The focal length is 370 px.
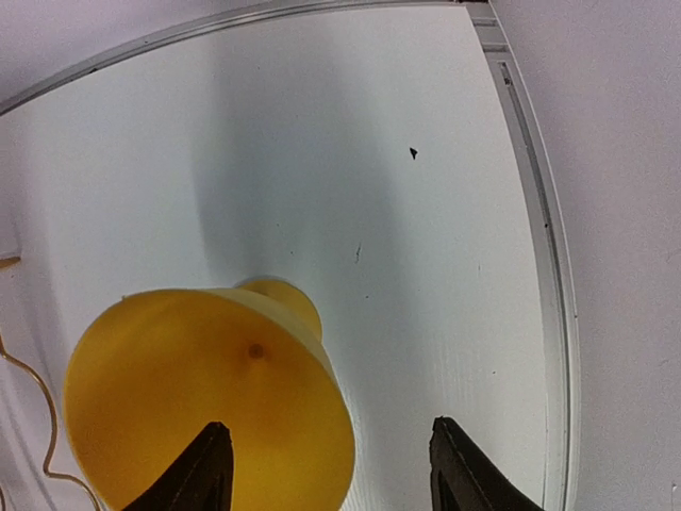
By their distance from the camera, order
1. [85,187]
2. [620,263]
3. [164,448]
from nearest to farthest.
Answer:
[164,448], [620,263], [85,187]

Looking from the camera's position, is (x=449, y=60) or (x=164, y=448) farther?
(x=449, y=60)

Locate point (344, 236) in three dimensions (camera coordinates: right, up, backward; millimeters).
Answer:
(7, 13, -248)

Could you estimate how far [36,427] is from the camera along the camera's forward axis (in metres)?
0.232

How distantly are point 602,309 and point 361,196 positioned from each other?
21.4 centimetres

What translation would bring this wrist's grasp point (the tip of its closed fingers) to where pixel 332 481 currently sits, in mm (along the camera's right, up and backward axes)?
(0, -15, -2)

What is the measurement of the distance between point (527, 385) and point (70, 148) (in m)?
0.419

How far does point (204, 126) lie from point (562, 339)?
33.7 cm

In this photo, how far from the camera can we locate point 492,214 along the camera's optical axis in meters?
0.254

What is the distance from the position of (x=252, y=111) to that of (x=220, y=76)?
0.041m

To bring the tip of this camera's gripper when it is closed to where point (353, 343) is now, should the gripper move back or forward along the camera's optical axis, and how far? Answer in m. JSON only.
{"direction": "forward", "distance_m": 0.154}

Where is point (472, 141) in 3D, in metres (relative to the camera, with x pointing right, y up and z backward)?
(0.106, 0.087, -0.254)

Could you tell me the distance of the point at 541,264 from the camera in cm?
26.7

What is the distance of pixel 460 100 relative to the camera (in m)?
0.254

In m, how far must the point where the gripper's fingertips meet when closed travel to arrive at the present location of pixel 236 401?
0.029

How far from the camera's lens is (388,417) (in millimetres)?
248

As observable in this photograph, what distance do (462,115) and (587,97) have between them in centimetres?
10.0

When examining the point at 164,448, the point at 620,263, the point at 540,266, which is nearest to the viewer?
the point at 164,448

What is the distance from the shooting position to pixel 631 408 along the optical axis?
0.204m

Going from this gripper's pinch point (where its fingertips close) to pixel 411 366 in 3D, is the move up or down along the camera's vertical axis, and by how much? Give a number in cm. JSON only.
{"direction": "down", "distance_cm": 2.7}

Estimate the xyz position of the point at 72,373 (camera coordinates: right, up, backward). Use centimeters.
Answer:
(-7.1, -3.2, -7.9)

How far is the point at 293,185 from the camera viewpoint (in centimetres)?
24.7

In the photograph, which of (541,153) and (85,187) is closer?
(85,187)

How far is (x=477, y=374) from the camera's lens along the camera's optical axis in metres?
0.252

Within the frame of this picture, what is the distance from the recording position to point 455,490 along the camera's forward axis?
68 mm

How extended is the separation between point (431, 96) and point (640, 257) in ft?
0.634

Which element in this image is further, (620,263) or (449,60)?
(449,60)
